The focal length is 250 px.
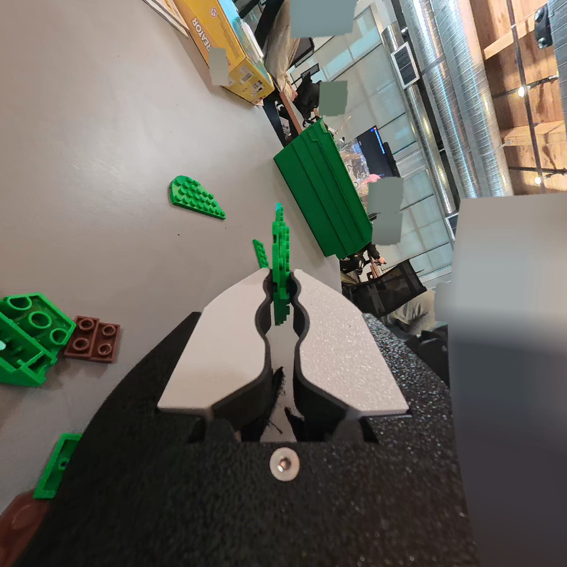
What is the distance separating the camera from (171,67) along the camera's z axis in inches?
11.18

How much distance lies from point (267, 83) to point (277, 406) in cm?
64.3

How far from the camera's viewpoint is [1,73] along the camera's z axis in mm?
115

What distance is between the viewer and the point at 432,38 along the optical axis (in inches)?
160.40

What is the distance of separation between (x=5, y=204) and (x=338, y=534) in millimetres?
145

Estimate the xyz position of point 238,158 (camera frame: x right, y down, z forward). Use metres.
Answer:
(-0.063, -0.177, 0.359)

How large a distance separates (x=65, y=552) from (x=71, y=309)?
0.085m

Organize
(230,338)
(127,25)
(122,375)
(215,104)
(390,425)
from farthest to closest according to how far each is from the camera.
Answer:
1. (215,104)
2. (127,25)
3. (122,375)
4. (230,338)
5. (390,425)

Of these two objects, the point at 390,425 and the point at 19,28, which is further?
the point at 19,28

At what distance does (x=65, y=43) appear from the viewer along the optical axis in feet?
0.517

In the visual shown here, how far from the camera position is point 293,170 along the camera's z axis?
57.2 cm

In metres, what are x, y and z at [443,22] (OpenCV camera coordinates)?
(2.193, -3.573, 3.553)

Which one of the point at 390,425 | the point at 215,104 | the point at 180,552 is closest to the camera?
the point at 180,552

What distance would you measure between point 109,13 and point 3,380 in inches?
11.90

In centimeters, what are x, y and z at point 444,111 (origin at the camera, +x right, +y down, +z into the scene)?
(280.6, -299.9, 448.0)

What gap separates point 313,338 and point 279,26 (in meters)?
2.102

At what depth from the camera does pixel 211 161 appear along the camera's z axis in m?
0.275

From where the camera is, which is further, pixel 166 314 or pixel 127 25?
pixel 127 25

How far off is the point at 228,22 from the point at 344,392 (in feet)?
1.774

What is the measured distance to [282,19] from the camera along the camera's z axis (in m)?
1.501

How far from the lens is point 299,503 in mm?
43

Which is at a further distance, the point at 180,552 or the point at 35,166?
the point at 35,166

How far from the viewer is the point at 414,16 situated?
13.337 ft
